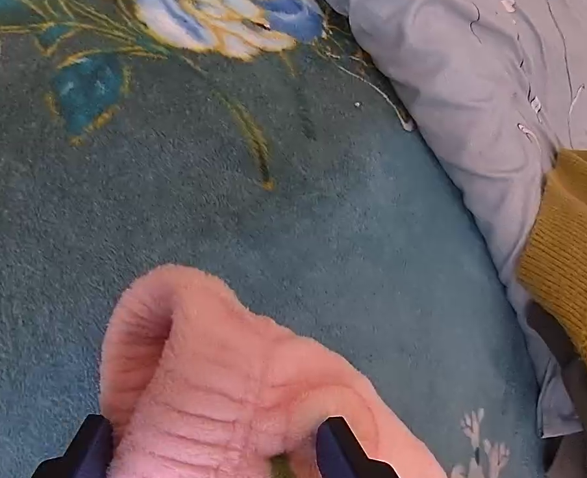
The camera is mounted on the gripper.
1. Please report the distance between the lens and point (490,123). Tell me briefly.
I'd say 0.278 metres.
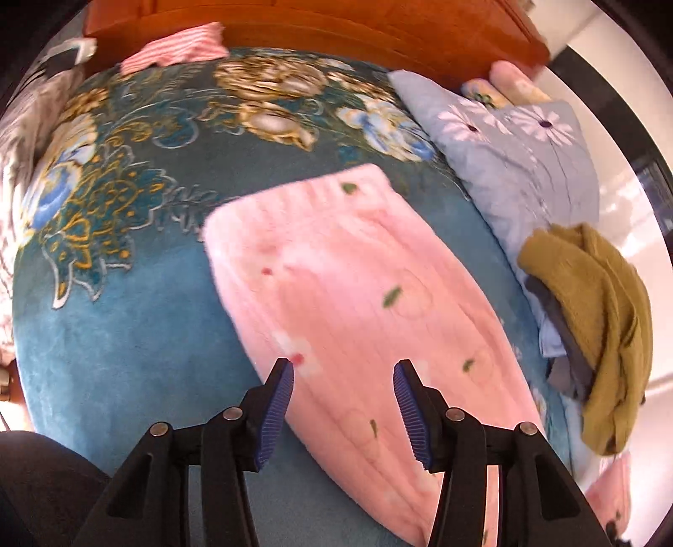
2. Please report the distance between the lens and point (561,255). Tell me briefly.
I'd say 0.296 metres.
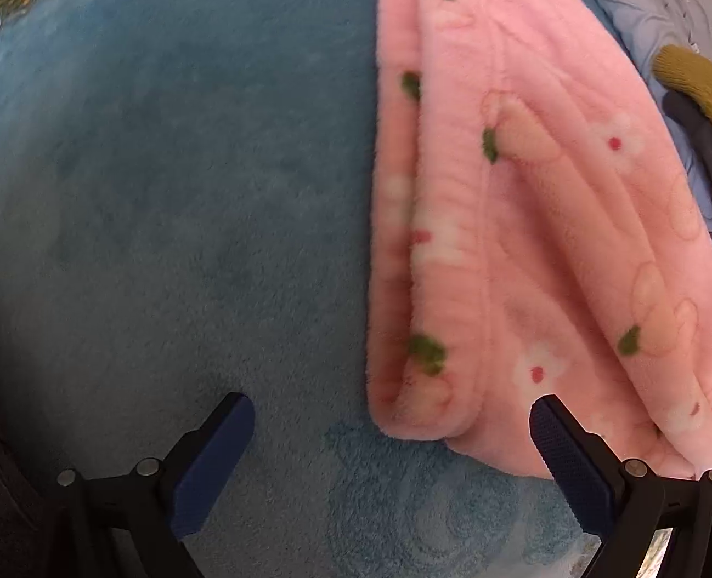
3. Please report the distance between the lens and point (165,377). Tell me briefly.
I'd say 0.107 metres.
